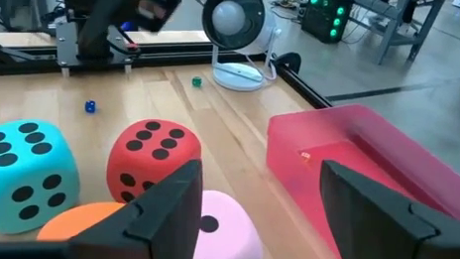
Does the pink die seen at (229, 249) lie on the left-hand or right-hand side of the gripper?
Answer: Left.
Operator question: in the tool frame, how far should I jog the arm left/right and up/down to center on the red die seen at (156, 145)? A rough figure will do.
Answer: Left by 9cm / down by 9cm.
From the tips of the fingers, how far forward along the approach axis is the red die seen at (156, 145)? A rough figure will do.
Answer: 20cm.
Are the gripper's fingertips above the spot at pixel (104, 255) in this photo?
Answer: Yes.
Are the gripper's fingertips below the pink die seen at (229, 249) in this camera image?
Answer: No.
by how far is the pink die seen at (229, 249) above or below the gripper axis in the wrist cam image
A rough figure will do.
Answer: Down by 12cm.
